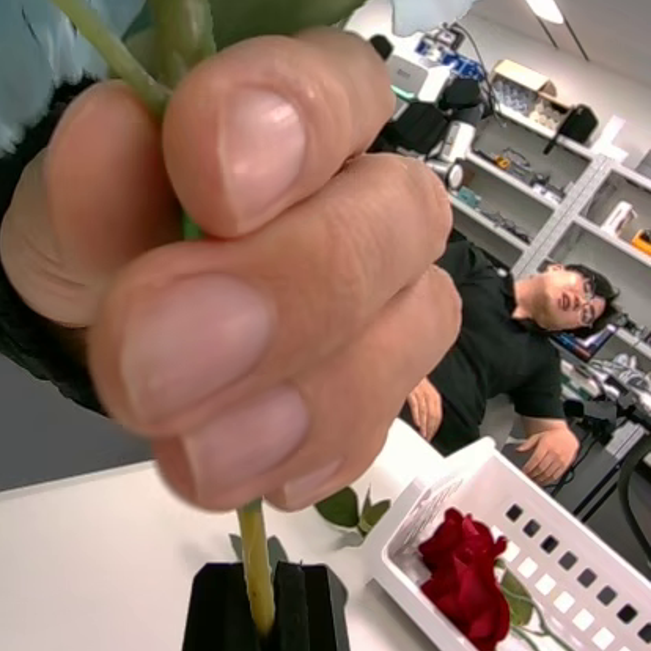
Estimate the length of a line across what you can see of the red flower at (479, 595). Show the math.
Actual size ~ 5.6 cm
Endpoints: (451, 622), (496, 580)
Size in pixels = sqrt((496 - 451)**2 + (622 - 580)**2) = 62 px
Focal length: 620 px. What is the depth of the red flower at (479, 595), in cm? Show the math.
Depth = focal length * actual size / size in pixels = 620 * 5.6 / 62 = 56.0 cm
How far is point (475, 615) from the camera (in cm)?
54.9
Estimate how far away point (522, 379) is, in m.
1.469
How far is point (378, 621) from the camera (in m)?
0.561
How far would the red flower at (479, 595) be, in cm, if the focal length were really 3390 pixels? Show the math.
Depth = focal length * actual size / size in pixels = 3390 * 5.6 / 62 = 306.2 cm
